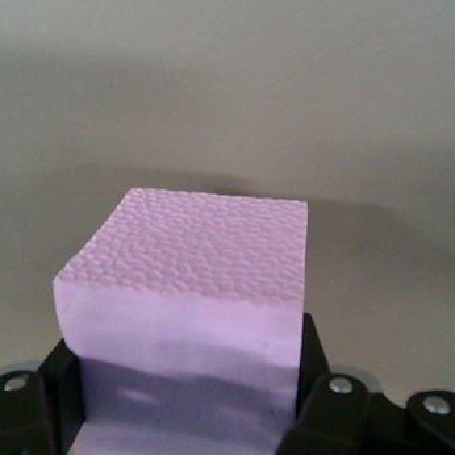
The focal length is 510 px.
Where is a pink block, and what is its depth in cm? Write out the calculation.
Position in the image: (178, 301)
Edge pixels: (60, 326), (301, 336)
Apparent size = sqrt((301 - 60)^2 + (336 - 326)^2) = 241 px
Physical size ≈ 5.7 cm
Depth = focal length * physical size / apparent size = 510 * 5.7 / 241 = 12.1 cm
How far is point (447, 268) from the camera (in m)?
0.219
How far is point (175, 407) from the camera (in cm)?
12.5
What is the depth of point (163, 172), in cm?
21.8
